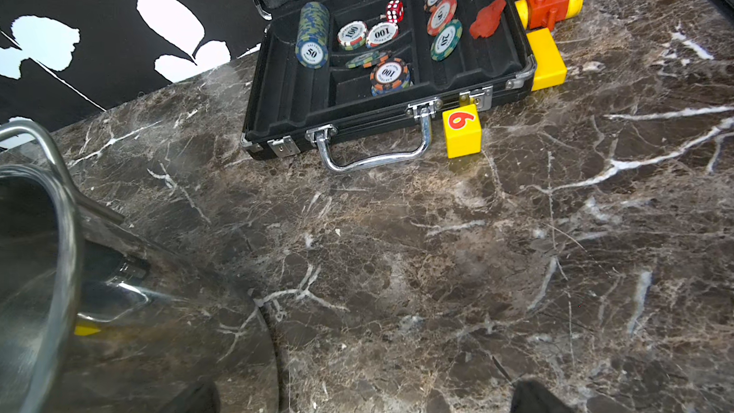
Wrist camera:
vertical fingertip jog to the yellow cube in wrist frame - up by 3.9 cm
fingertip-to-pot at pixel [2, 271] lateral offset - left by 25.9 cm
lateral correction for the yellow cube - right
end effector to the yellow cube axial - 18.8 cm
